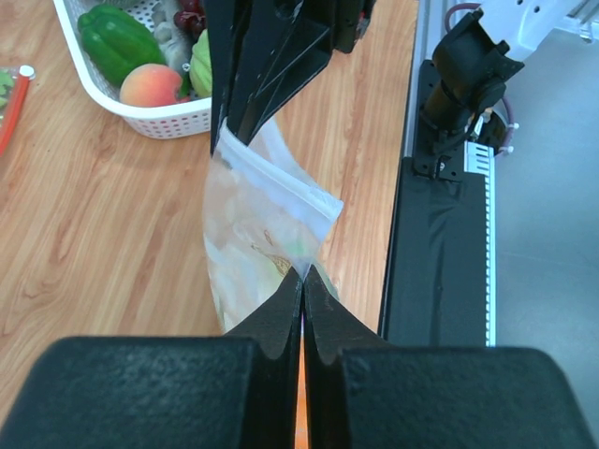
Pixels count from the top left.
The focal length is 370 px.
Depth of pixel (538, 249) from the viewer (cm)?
46.8 centimeters

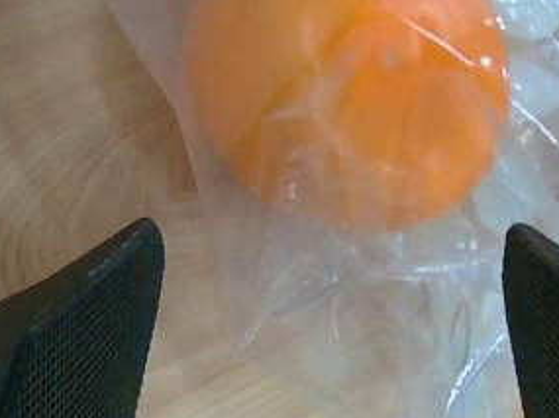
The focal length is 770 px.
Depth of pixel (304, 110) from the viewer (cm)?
17.6 centimeters

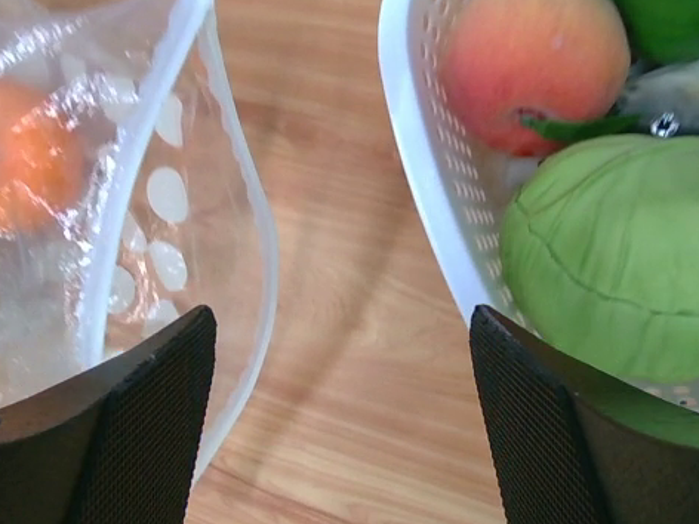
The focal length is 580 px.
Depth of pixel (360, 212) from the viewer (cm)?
30.4 centimeters

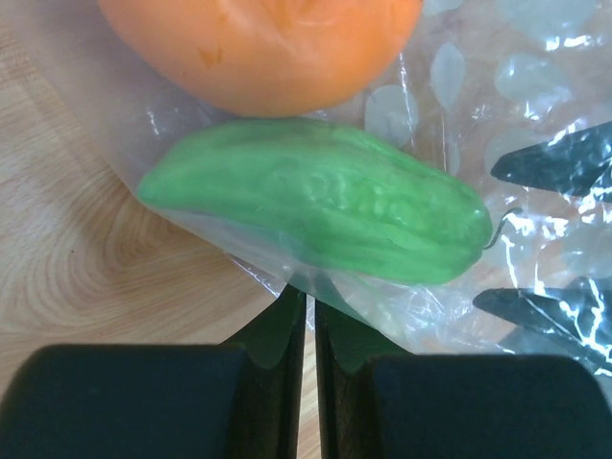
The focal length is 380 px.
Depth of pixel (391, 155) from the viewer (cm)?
11.4 centimeters

